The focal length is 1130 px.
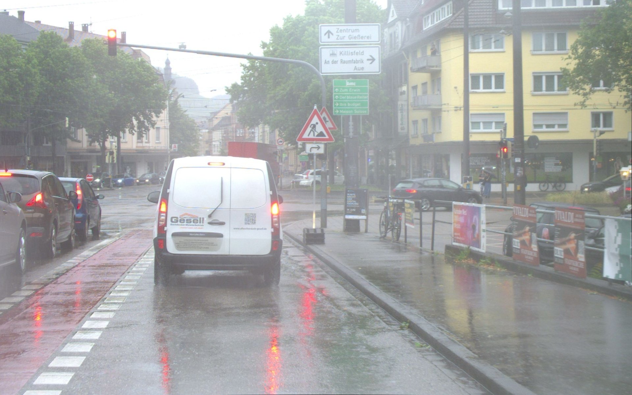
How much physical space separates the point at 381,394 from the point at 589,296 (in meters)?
19.5

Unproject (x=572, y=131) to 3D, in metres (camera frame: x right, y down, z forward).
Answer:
(17.71, -4.23, 77.14)

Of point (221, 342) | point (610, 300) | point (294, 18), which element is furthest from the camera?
point (294, 18)

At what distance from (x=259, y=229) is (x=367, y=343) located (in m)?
18.3

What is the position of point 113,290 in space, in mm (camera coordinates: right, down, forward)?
(-2580, 1241, 14487)

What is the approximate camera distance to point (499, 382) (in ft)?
26.6

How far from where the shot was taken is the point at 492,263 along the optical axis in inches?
709

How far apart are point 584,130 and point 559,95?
2947 mm

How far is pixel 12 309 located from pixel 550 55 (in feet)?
222

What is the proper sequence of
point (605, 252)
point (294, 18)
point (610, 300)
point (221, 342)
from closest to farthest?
point (610, 300), point (605, 252), point (221, 342), point (294, 18)

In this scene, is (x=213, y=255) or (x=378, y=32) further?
(x=378, y=32)

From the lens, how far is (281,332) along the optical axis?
48.8ft

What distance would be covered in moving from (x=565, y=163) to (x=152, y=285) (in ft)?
215

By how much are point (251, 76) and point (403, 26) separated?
459 cm

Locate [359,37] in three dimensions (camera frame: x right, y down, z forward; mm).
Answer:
(1320, -4451, 32296)

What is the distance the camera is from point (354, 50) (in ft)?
106

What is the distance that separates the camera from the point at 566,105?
77.0m

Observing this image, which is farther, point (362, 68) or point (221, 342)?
point (362, 68)

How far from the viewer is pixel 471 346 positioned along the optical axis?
966 centimetres

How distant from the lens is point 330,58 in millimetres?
32128

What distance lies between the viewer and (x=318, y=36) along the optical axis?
32.3 m

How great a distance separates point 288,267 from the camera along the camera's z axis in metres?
14.9

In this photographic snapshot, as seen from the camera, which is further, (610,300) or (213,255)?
(213,255)
